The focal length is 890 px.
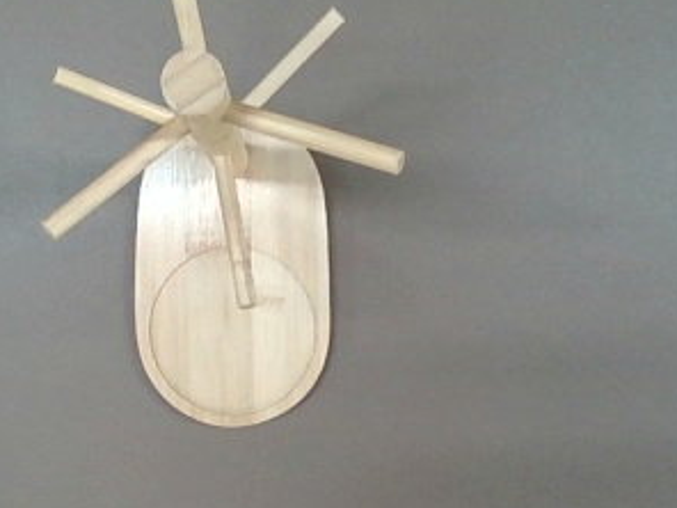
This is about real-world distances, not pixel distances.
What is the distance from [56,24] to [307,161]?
7.86 inches

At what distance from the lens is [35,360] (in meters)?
0.63

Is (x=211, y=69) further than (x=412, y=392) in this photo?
No

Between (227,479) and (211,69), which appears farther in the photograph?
(227,479)

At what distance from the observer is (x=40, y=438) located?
62.8 cm

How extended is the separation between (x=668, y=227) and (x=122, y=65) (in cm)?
40.3

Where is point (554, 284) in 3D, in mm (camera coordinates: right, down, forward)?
(153, 24, 654)

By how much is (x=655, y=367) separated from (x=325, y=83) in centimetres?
31.3

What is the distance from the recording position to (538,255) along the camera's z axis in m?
0.65

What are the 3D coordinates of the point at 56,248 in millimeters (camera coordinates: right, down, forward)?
(-203, -4, 629)

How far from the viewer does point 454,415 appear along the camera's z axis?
2.131ft

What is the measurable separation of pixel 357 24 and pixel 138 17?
0.15 m

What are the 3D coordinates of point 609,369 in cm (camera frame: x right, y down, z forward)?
(19.6, 8.5, 65.7)

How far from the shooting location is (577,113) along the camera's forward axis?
65.5cm

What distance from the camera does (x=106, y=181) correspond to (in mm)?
382

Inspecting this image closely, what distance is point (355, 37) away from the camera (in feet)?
2.11

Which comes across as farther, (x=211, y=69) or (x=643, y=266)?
(x=643, y=266)

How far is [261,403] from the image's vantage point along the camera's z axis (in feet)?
2.07

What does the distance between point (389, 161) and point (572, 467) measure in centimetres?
37.9

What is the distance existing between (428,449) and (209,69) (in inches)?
15.32

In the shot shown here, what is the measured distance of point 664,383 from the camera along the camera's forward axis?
66.0 centimetres
